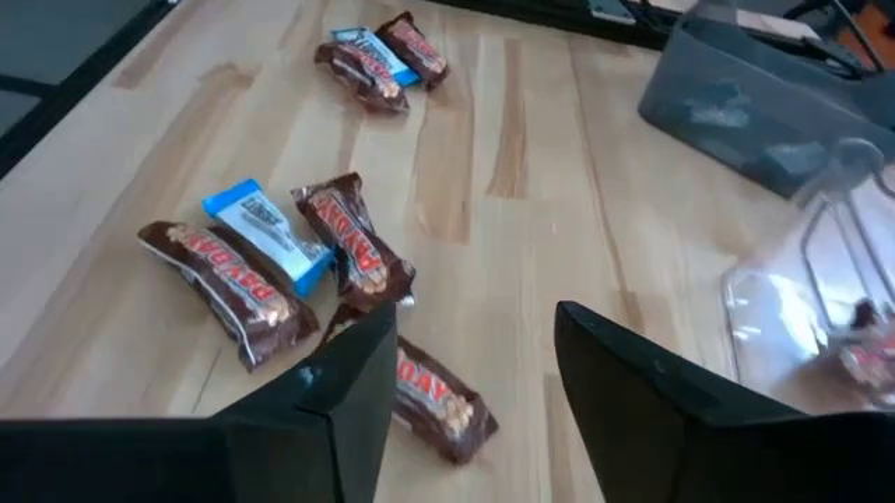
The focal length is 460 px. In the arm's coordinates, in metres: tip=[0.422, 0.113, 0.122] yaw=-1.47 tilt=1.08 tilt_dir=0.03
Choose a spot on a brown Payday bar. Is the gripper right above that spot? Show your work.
Brown Payday bar: pixel (266, 319)
Where the gripper would land: (427, 473)
Gap right in the picture ≈ -0.082 m
Gap up in the picture ≈ 0.058 m
Picture right, in the arm's axes = (cos(yaw), sin(yaw)) = (cos(-1.47), sin(-1.47)) = (0.101, -0.995)
Picture up, in the arm's axes = (-sin(yaw), cos(yaw)) = (0.995, 0.101)
Move = gap right · picture right + gap up · picture up = -0.082 · (0.101, -0.995) + 0.058 · (0.995, 0.101) = (0.049, 0.087) m
Goal = tip + move = (0.422, 0.113) + (0.049, 0.087) = (0.471, 0.200) m
Distance to move = √(0.049² + 0.087²) = 0.100 m
Lined up (within 0.02 m)? 0.100 ≥ 0.02, so no
